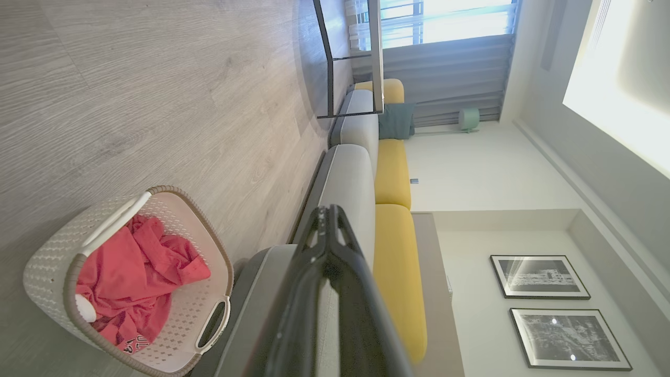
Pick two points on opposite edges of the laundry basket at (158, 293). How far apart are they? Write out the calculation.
True span ≈ 30.7 cm
Endpoints: (75, 217), (214, 343)
Span in the image = √((214 - 75)² + (343 - 217)²) = 188 px
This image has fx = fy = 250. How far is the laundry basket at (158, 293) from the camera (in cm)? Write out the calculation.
Distance = focal length × true span / span in the image = 250 × 30.7 / 188 = 40.8 cm
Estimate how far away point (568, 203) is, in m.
2.35
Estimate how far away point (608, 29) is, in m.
2.16
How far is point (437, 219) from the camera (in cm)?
259.7
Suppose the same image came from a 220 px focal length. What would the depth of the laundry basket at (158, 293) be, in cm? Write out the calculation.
Distance = focal length × true span / span in the image = 220 × 30.7 / 188 = 35.9 cm
